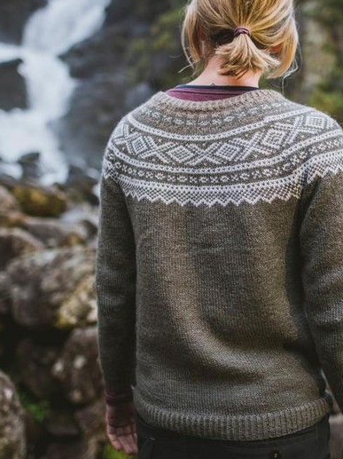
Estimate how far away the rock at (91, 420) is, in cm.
291.8
